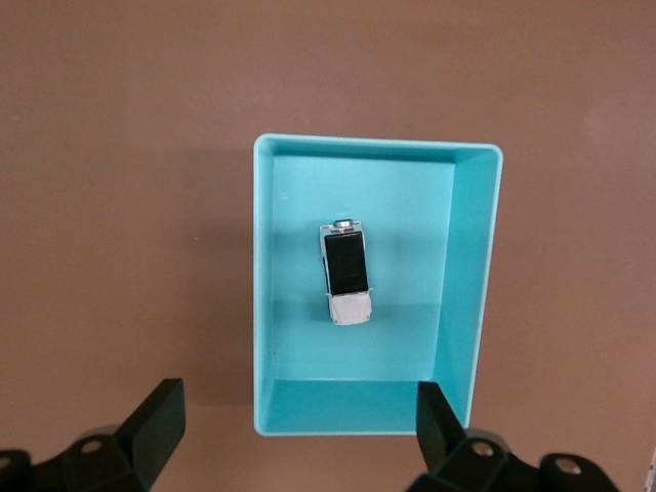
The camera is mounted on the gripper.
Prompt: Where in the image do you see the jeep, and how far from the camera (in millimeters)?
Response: (347, 273), 452 millimeters

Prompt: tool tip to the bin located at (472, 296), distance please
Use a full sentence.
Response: The straight-line distance between the gripper tips and the bin located at (472, 296) is 316 millimeters.

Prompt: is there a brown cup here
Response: no

